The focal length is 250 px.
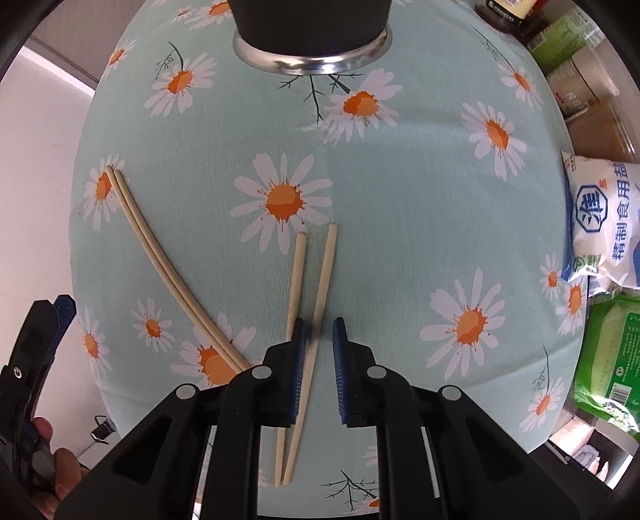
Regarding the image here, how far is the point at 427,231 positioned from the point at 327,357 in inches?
3.46

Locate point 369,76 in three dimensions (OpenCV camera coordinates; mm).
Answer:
(33, -120, 120)

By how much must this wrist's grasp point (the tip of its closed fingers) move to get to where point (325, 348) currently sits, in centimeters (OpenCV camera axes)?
(0.3, 0.9, -0.1)

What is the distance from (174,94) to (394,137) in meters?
0.157

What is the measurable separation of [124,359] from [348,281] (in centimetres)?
17.4

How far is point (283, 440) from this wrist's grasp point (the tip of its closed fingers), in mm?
83

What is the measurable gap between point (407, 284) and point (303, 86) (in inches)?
5.23

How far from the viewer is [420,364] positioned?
5.05 inches

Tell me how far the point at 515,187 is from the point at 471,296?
84 millimetres

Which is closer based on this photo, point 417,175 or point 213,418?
point 213,418

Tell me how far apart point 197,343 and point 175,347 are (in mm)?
18

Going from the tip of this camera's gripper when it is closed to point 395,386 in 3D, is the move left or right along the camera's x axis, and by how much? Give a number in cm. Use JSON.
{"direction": "right", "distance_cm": 2.4}

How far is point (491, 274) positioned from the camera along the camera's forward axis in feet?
0.408

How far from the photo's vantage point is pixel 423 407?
0.217ft

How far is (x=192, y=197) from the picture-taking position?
0.414 feet

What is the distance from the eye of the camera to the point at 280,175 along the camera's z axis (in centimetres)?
12.5

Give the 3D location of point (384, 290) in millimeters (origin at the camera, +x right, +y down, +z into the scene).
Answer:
(36, 13, 127)

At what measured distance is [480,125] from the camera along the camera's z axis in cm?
11.9

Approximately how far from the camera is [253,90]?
4.80 inches

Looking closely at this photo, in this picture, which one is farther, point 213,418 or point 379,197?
point 379,197

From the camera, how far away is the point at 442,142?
12.1 centimetres

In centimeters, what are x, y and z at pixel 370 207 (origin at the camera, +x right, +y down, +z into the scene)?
(2.8, -3.1, 12.4)

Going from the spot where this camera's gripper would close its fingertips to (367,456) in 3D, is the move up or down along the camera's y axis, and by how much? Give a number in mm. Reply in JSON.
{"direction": "down", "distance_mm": 99}

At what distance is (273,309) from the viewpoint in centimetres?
12.8
